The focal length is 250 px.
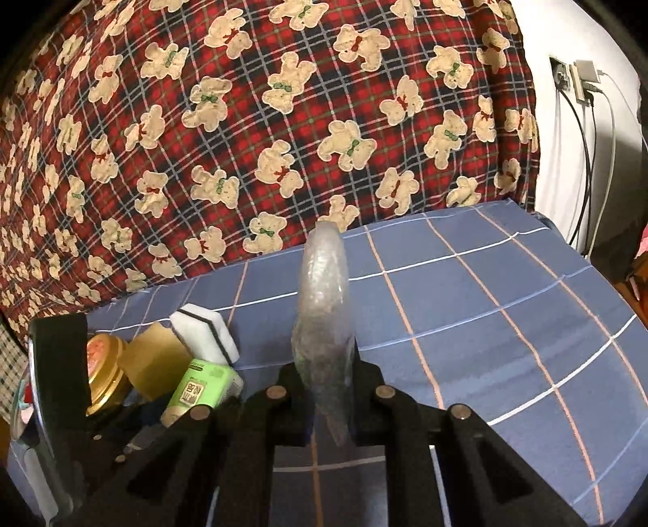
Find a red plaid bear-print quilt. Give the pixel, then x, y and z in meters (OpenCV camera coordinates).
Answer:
[263,121], at (-0.079, -0.199, 0.261)

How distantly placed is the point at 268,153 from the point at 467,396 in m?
0.335

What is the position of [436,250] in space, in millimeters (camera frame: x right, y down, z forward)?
(132, -34, 277)

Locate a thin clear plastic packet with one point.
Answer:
(324, 307)

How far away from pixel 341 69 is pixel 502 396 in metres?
0.368

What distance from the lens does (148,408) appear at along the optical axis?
0.140 metres

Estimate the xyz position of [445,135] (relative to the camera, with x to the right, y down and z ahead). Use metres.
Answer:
(0.168, -0.204, 0.281)

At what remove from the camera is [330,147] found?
0.291 metres

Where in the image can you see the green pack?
[199,389]

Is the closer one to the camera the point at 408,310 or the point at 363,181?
the point at 408,310

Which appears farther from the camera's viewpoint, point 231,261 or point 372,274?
point 231,261

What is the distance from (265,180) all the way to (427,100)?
0.818 feet

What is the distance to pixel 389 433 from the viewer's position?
64mm

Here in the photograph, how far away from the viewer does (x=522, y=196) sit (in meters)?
0.310

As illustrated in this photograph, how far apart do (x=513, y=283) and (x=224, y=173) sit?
14.58 inches

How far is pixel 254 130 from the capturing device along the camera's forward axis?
26.6cm

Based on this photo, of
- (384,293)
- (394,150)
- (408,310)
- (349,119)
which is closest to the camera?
(408,310)

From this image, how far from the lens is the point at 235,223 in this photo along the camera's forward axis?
34.2 cm

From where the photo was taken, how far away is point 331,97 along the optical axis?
0.249 metres

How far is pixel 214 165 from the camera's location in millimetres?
283
